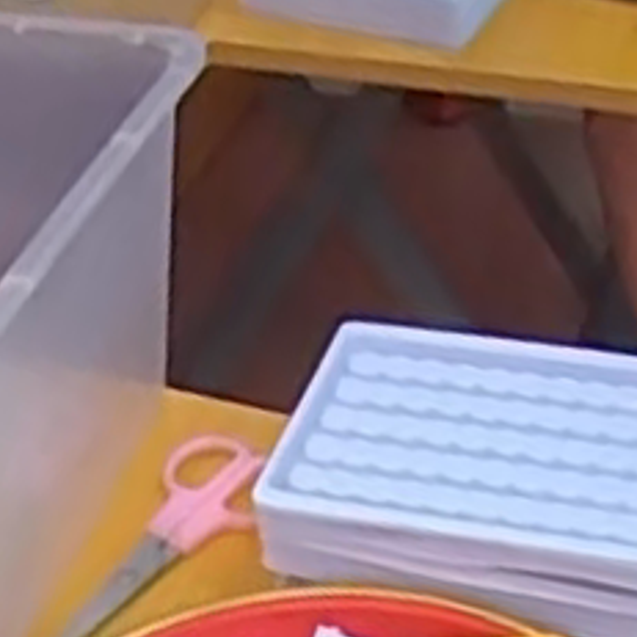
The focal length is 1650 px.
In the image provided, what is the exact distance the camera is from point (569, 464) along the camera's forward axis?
52.7 centimetres

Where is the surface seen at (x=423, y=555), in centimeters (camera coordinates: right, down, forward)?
(3.2, 7.2, 51.0)

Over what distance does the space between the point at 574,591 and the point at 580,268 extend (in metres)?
0.817

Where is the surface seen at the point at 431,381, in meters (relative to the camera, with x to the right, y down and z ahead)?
(0.039, 0.021, 0.565)

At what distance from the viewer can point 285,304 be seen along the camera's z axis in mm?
1344

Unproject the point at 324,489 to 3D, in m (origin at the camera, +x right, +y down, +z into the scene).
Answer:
(0.002, 0.053, 0.525)

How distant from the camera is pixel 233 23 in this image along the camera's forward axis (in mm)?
851

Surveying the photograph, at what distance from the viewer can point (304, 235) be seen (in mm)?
1289

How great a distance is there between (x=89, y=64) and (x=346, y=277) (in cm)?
74.9

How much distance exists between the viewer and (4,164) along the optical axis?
2.013 ft

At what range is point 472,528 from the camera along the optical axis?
1.659 feet

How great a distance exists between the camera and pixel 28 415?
59.8 cm

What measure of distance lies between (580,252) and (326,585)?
80.0cm

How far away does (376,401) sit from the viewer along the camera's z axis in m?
0.562

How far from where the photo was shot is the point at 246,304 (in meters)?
1.356
